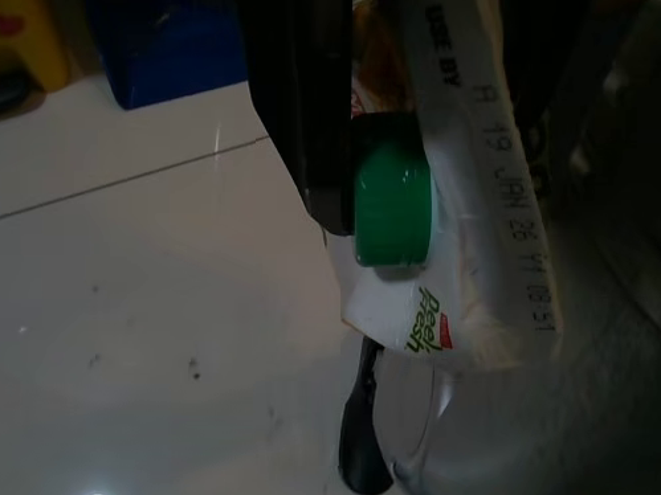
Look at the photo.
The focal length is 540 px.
Which has more distance from the camera: the white tiled floor @ (117, 354) or the green screw cap @ (394, 209)?

the white tiled floor

camera distance: pixel (7, 211) less than pixel (508, 347)?

no

What distance is pixel (284, 327) from the camera at?

59.7cm

Distance of pixel (7, 211) relative to the white tiled floor @ (117, 354)?

21.3cm

Give an estimate of the distance between the green screw cap @ (394, 209) and pixel (508, 347).

2.8cm

